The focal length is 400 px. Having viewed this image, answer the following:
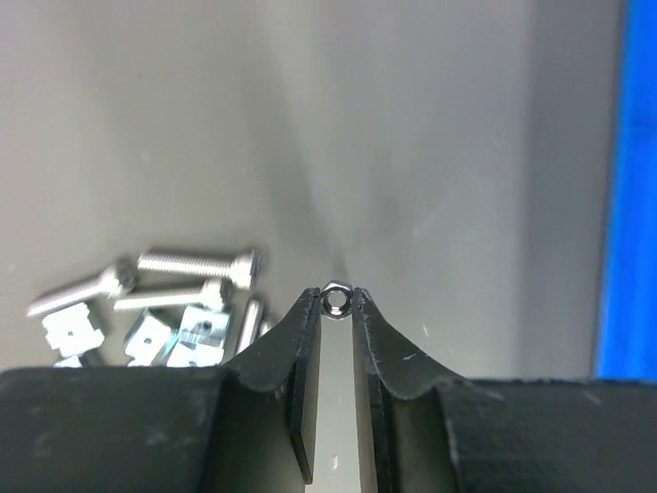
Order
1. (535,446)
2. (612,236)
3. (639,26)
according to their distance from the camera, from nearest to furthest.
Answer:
(535,446), (639,26), (612,236)

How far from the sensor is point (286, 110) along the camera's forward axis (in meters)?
0.150

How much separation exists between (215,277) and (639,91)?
0.553 ft

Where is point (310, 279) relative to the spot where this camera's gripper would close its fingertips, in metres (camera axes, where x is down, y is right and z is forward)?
(-0.006, -0.011, 0.018)

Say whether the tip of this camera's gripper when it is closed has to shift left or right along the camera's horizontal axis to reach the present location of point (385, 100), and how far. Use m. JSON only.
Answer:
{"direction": "right", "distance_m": 0.018}

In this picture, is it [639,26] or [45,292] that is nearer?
[639,26]

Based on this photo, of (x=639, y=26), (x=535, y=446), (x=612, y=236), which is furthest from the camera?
(x=612, y=236)

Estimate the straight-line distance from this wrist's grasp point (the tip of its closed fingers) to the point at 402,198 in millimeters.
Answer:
47

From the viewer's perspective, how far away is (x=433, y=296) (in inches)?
6.59

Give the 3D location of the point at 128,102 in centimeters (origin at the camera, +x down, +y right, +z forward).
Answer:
(-5.5, -7.8, 15.2)

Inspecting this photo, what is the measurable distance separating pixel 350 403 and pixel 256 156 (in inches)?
4.56

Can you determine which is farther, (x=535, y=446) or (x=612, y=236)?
(x=612, y=236)

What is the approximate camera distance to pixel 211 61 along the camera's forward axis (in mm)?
147

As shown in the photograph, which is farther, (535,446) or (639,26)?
(639,26)

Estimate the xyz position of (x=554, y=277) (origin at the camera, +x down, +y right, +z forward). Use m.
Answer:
(0.013, 0.091, 0.164)

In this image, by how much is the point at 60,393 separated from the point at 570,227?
17.2cm

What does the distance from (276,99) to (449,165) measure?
0.070 m

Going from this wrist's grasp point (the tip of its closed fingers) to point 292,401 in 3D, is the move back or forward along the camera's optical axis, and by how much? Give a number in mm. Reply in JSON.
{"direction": "back", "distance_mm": 91}

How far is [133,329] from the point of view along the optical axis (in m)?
0.173

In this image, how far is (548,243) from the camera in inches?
6.31

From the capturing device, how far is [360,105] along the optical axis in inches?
5.87

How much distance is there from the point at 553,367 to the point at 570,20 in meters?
0.138

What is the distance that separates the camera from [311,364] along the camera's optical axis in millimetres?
90

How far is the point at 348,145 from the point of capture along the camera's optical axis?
15.3 cm

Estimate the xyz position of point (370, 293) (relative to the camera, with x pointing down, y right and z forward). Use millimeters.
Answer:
(19, 15, 168)

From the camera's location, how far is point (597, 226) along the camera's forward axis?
158mm

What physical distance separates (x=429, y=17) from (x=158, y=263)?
139 mm
